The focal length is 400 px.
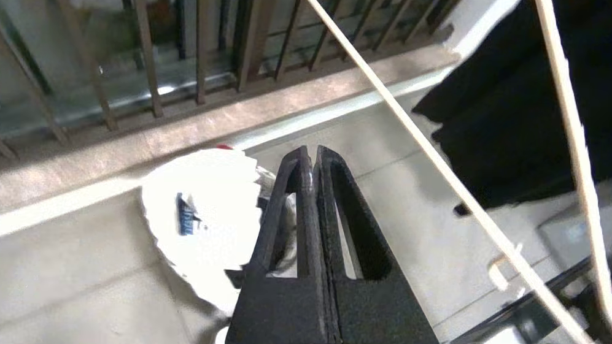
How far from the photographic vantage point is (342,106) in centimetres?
157.2

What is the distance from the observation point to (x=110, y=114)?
1.03 m

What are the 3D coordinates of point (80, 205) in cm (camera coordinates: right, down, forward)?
(-73.9, 11.0, 124.5)

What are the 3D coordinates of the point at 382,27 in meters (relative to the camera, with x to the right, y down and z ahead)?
(0.251, -0.485, 1.359)

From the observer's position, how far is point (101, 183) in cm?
120.6

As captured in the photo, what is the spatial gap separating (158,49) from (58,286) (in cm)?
83.7

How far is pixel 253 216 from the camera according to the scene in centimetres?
106.6

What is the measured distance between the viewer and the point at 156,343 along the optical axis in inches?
48.48

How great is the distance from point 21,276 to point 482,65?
4.696 ft

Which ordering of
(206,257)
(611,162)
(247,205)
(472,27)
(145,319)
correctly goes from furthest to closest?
(472,27) > (145,319) > (247,205) > (206,257) > (611,162)

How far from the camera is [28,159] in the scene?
1010mm

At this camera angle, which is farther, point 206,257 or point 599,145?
point 206,257

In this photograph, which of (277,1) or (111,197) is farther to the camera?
(111,197)

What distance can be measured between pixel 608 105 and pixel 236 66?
0.86 metres

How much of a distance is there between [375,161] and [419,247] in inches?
15.03

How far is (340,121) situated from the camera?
1.67m

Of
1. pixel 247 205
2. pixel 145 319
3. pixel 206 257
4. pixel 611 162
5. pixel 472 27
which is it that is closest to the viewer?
pixel 611 162

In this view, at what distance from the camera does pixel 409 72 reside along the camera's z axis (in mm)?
1524

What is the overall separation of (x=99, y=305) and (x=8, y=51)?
2.819 ft

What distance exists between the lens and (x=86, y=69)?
843mm

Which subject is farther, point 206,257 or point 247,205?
point 247,205

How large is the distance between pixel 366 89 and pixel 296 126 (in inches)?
11.28

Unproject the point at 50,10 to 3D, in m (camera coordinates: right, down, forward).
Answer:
(-0.454, -0.288, 0.670)
